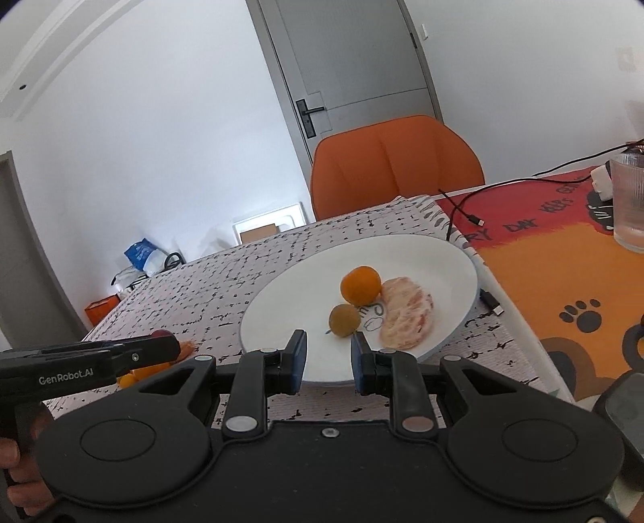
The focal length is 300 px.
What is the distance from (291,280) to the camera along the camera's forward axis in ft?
1.035

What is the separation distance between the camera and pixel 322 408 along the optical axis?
19.1 centimetres

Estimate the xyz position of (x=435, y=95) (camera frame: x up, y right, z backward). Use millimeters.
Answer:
(976, 599, -1453)

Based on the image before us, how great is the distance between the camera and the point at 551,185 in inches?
16.73

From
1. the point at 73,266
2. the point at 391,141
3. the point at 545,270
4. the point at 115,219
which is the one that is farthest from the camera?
the point at 73,266

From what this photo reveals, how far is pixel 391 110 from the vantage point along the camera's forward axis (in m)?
1.517

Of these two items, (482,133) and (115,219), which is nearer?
(482,133)

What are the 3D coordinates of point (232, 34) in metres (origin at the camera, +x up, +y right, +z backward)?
(1.360, -0.580, -1.309)

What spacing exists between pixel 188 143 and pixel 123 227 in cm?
84.0

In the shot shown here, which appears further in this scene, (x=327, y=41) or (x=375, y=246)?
(x=327, y=41)

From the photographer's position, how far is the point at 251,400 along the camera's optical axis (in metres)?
0.066

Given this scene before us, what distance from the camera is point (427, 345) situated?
0.605 feet

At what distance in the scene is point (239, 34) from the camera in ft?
4.303

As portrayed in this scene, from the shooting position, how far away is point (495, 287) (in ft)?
0.766

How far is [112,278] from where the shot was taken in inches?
79.24

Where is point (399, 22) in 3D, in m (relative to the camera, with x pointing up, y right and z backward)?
(1.397, 0.396, -1.271)

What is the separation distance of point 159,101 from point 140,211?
784 millimetres

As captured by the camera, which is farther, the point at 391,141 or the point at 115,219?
the point at 115,219

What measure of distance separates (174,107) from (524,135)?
1866mm

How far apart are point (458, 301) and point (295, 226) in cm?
165.6

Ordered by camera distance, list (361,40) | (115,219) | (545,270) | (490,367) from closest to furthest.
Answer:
1. (490,367)
2. (545,270)
3. (361,40)
4. (115,219)

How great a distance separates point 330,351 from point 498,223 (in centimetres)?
29.2

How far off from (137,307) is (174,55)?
1.744 m
